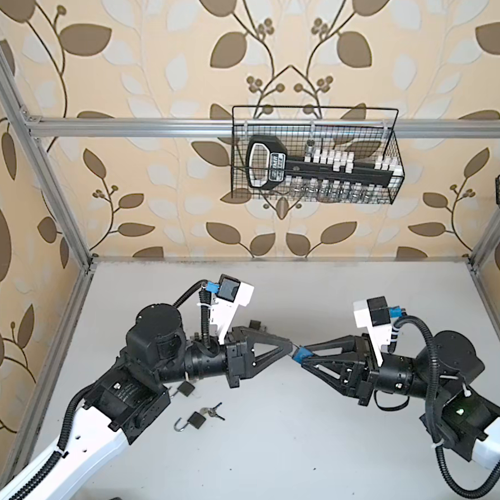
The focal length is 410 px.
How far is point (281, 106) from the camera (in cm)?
92.1
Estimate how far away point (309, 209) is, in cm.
113.5
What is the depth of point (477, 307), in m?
1.131
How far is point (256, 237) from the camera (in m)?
1.205
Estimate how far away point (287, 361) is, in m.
0.606
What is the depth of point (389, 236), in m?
1.201
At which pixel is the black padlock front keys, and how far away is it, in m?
(197, 419), 0.915 m
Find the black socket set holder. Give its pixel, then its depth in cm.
(269, 163), 85.8 cm
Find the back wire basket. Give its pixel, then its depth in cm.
(280, 155), 84.0 cm
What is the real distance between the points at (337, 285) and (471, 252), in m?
0.428
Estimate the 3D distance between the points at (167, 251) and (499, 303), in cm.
98.0
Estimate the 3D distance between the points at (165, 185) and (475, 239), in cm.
89.3
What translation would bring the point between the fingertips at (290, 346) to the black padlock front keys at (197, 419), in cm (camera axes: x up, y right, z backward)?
-19.7, -18.2, -30.9
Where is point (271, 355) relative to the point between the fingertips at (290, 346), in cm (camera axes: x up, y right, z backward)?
-1.2, -2.8, 0.1
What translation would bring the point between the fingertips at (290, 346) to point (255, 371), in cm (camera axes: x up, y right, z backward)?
-3.3, -5.2, 2.1
